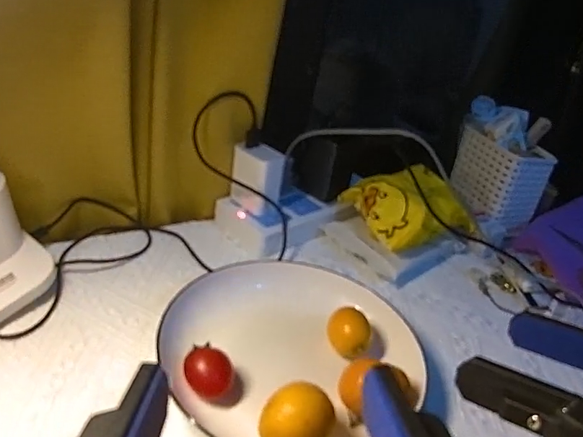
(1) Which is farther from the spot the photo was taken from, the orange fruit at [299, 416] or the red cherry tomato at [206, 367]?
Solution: red cherry tomato
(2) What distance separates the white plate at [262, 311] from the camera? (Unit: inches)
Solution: 13.1
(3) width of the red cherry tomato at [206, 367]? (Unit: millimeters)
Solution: 33
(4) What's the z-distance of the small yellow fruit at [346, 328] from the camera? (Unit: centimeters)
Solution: 29.4
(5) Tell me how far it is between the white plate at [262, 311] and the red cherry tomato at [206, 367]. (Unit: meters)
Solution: 0.087
